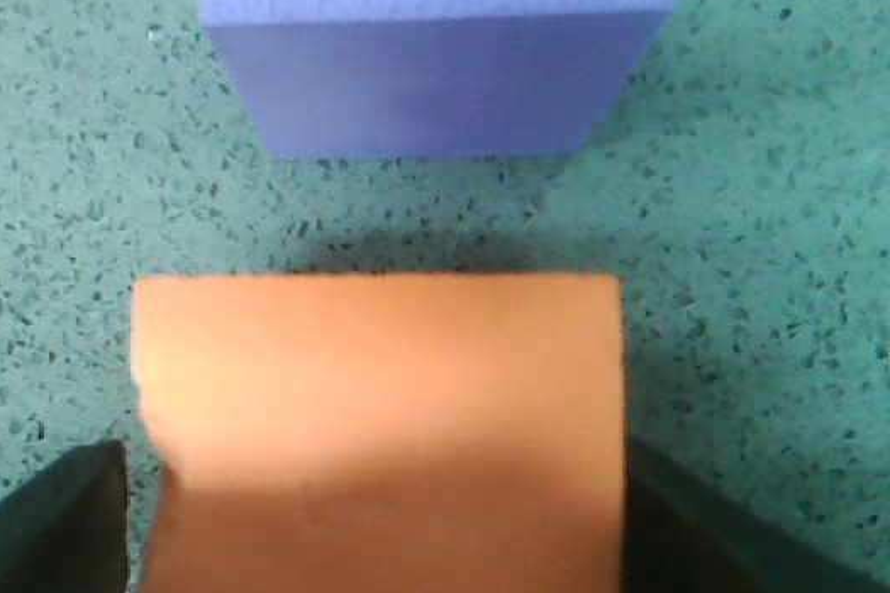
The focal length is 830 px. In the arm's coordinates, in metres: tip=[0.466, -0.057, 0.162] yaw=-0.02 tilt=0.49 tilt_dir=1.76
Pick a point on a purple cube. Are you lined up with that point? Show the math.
Purple cube: pixel (365, 43)
Going straight down, the gripper lands at: (345, 542)
Offset right in the picture ≈ 0.002 m
Offset up in the picture ≈ 0.066 m
Picture right, in the arm's axes = (cos(yaw), sin(yaw)) = (cos(-0.02), sin(-0.02)) = (1.000, -0.020)
Picture up, in the arm's axes = (-sin(yaw), cos(yaw)) = (0.020, 1.000)
Move = offset right × picture right + offset up × picture up = 0.002 × (1.000, -0.020) + 0.066 × (0.020, 1.000) = (0.003, 0.066) m
Target = tip + move = (0.466, -0.057) + (0.003, 0.066) = (0.469, 0.009) m
Distance to move = √(0.003² + 0.066²) = 0.066 m
Lined up (within 0.02 m)? 0.066 ≥ 0.02, so no
